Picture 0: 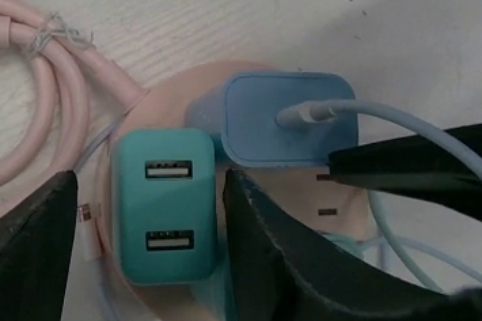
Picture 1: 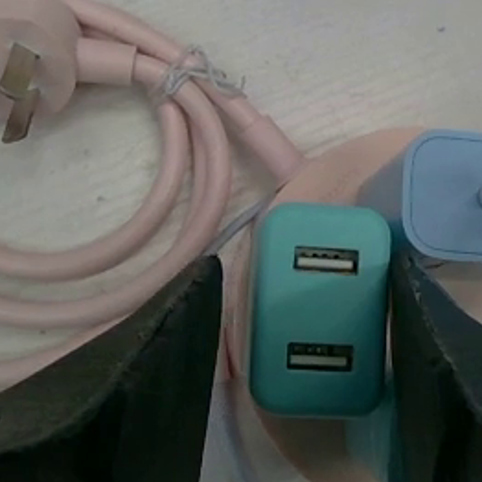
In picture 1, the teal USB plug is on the right.
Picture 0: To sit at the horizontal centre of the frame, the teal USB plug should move right.
